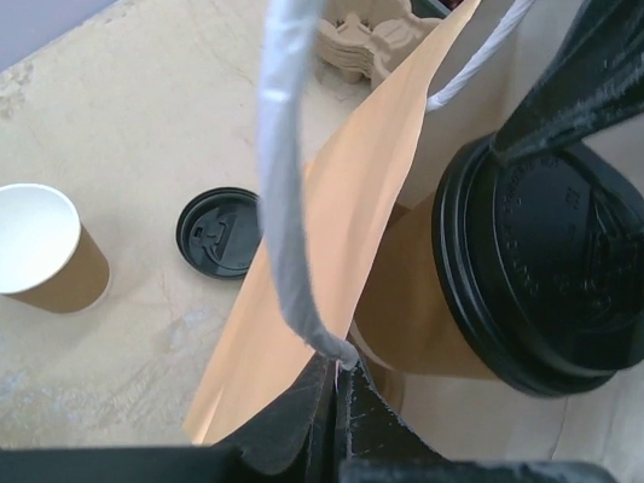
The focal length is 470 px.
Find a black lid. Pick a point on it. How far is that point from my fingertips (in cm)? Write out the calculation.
Where the fingertips would meet: at (340, 360), depth ≈ 14.8 cm
Black lid: at (218, 227), depth ≈ 43.9 cm
Forward = object depth - fingertip depth = 43.9 - 14.8 = 29.1 cm
Right of the fingertips ≈ -13.0 cm
Down from the fingertips ≈ -7.6 cm
Distance = sqrt(forward^2 + right^2 + down^2) = sqrt(29.1^2 + (-13.0)^2 + (-7.6)^2) = 32.8 cm
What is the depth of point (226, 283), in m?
0.430
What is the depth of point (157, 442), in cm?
37.6
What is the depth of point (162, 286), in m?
0.424
